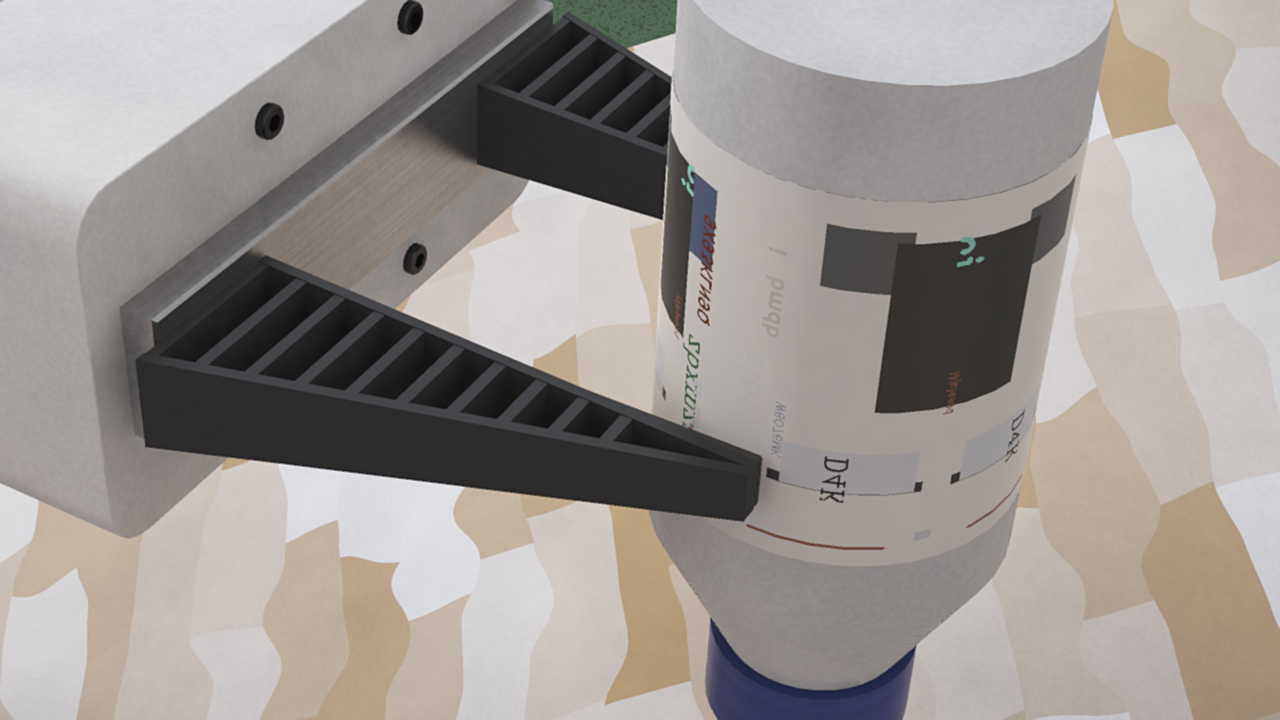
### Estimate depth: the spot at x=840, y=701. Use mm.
314 millimetres

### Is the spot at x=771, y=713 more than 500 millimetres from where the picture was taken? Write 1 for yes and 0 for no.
0

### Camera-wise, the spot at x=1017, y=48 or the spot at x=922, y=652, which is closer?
The spot at x=1017, y=48

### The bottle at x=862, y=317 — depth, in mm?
261 millimetres

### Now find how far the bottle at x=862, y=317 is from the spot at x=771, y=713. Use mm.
79 millimetres

